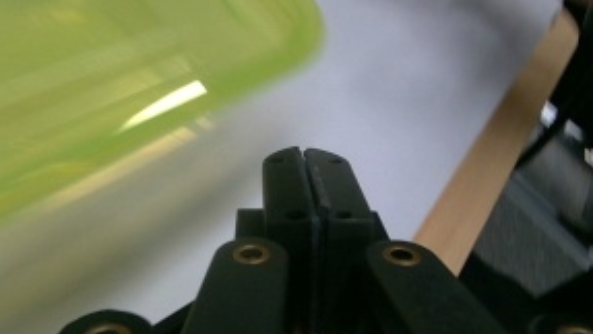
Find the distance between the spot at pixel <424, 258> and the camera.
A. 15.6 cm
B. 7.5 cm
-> B.
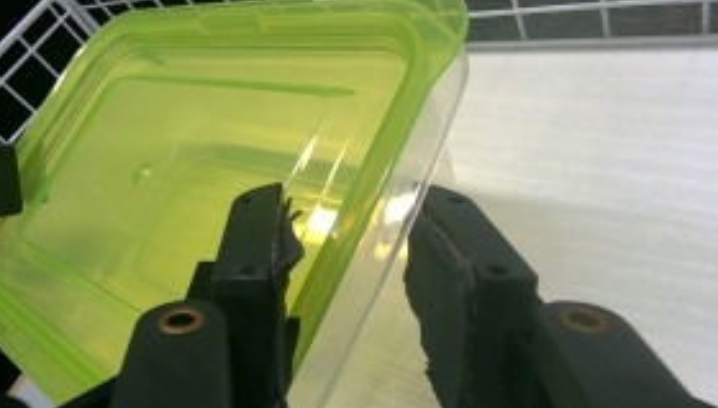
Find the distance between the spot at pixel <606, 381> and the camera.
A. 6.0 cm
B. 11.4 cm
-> A.
